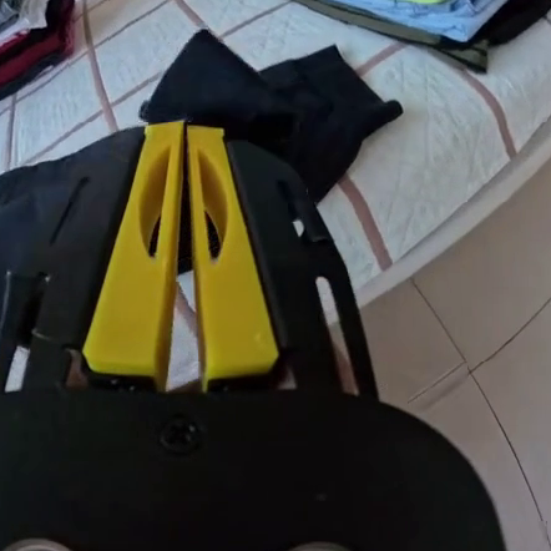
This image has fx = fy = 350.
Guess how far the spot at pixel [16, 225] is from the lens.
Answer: The camera sees the spot at pixel [16, 225] at a depth of 34.8 cm.
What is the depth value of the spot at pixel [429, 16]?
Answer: The range from the camera to the spot at pixel [429, 16] is 29.1 cm.
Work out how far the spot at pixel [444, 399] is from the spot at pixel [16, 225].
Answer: Going straight from the spot at pixel [444, 399] to the spot at pixel [16, 225] covers 90.9 cm.
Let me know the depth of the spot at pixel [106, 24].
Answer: The spot at pixel [106, 24] appears at a camera distance of 48.0 cm.
